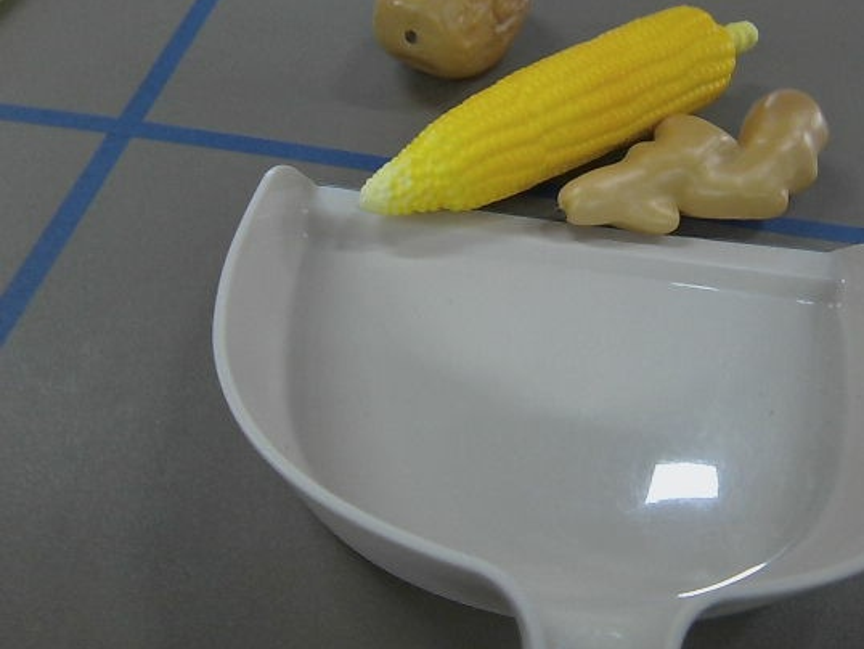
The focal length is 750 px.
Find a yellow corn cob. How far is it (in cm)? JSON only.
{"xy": [595, 95], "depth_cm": 29.3}
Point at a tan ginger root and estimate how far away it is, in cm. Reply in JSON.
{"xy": [691, 171], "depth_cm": 29.7}
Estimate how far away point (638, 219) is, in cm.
29.1
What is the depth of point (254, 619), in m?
0.206
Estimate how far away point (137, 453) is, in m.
0.231
